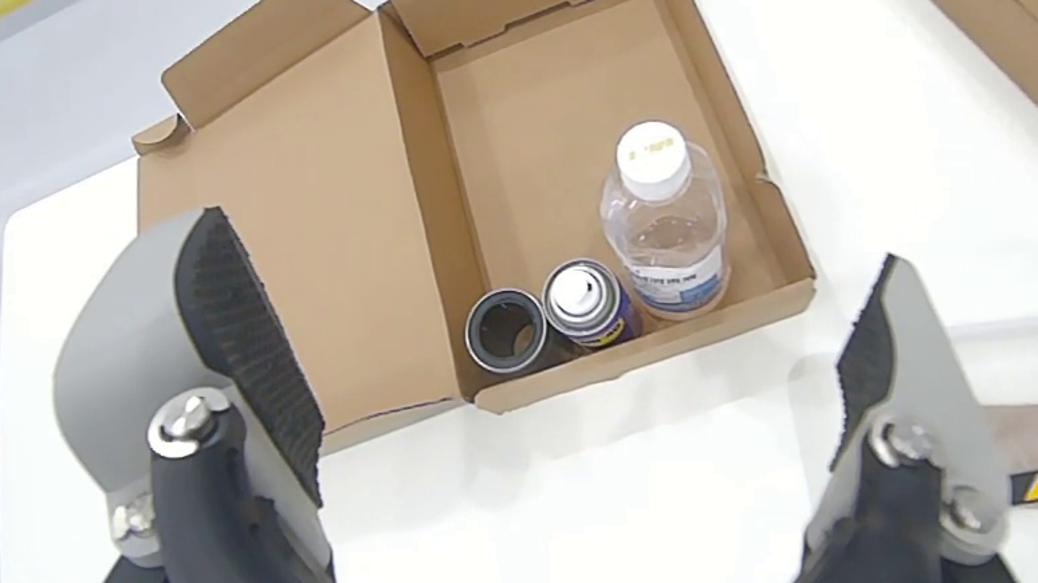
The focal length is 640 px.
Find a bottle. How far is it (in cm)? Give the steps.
Position in the image: (665, 217)
Opposite edges: (603, 223), (726, 218)
Apparent size = √((726 - 603)² + (223 - 218)²) = 123 px
True size ≈ 5.9 cm
Distance = focal length × true size / apparent size = 640 × 5.9 / 123 = 30.7 cm
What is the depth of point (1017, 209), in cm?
40.6
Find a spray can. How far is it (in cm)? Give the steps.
Position in the image: (589, 306)
Opposite edges: (557, 329), (620, 286)
Apparent size = √((620 - 557)² + (329 - 286)²) = 76 px
True size ≈ 4.1 cm
Distance = focal length × true size / apparent size = 640 × 4.1 / 76 = 34.5 cm
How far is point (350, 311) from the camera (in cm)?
42.6
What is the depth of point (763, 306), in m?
0.363
